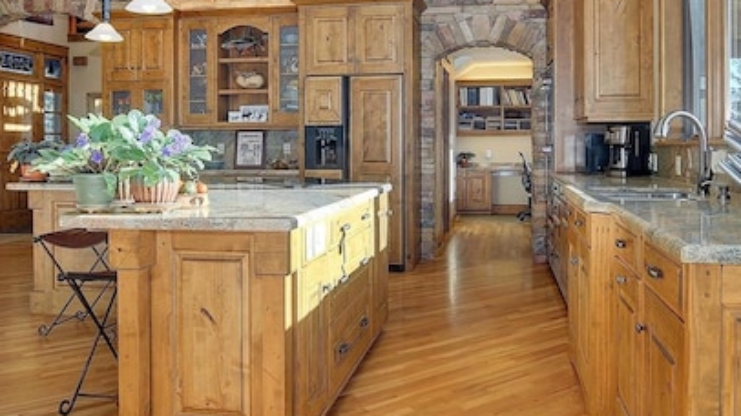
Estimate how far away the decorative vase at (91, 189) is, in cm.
245.3
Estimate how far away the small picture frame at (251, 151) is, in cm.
674.6
